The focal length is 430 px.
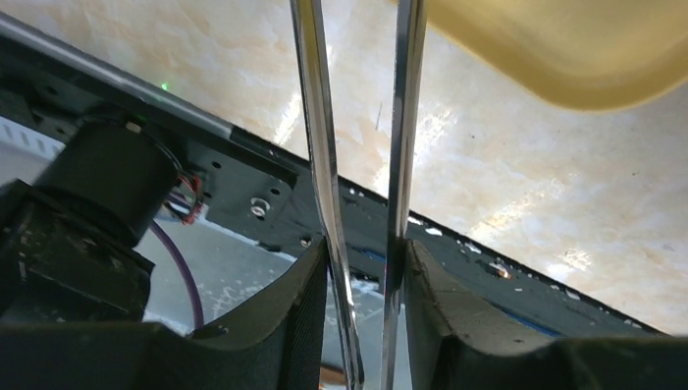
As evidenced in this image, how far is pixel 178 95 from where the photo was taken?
0.246 meters

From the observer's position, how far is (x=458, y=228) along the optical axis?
28.1cm

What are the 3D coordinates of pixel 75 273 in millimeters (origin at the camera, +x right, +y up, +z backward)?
(-120, -35, -194)

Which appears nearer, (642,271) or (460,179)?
(460,179)

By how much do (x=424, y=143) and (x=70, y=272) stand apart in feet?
0.586

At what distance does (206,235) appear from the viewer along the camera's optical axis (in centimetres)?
37.1

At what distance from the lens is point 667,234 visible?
0.766 feet

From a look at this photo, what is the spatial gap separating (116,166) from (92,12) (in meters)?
0.078

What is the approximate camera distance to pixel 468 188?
0.246m

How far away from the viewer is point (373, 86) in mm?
204

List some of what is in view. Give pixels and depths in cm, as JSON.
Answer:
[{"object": "black base rail", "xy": [267, 171], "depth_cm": 27.2}]

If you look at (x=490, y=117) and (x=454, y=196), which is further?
(x=454, y=196)

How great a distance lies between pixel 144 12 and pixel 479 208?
209 millimetres

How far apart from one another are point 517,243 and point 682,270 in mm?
103

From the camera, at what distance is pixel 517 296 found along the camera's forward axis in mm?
333

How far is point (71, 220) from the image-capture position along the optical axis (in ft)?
0.698

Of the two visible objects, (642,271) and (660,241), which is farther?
(642,271)

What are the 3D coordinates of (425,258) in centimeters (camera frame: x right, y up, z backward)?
(2.4, -1.9, -12.3)
